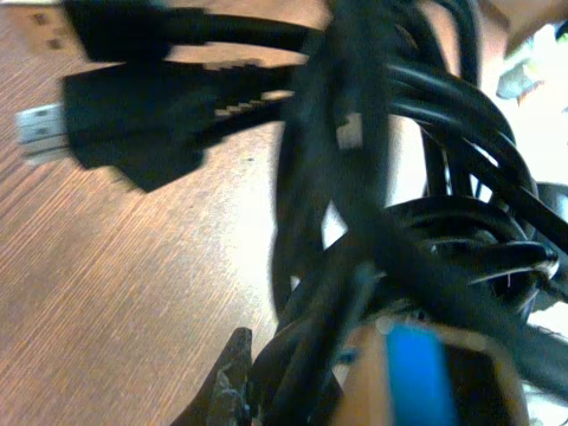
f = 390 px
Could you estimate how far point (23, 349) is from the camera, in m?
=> around 0.249 m
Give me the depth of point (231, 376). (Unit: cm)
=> around 6.8 cm
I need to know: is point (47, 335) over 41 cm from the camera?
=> no
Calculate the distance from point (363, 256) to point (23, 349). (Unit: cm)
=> around 27.6 cm
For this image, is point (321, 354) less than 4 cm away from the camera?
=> no
